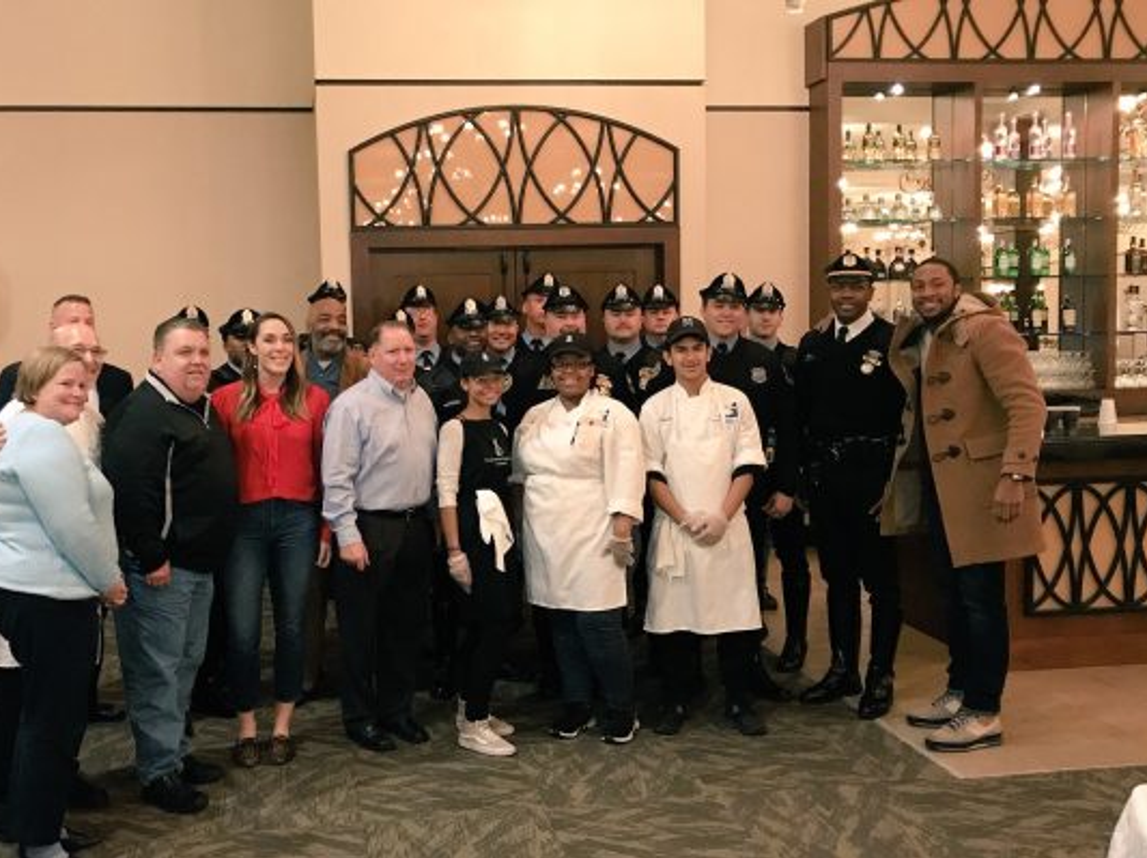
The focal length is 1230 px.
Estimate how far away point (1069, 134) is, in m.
7.473
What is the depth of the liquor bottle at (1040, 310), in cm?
761.7
